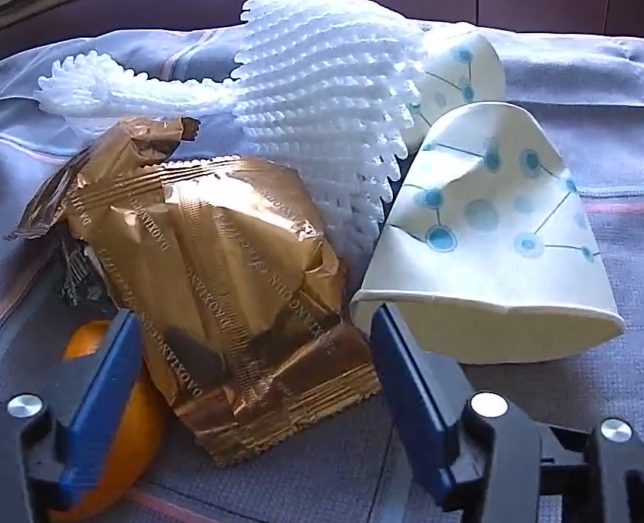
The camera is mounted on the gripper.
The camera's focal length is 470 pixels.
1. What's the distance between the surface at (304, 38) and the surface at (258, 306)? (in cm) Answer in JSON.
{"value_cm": 10}
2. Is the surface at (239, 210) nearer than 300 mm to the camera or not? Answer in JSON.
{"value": true}
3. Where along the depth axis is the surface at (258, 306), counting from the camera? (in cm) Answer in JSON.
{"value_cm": 13}
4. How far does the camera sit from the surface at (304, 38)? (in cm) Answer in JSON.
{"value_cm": 15}
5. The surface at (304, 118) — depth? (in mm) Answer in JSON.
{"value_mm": 156}
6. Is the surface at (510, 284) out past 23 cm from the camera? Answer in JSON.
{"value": false}
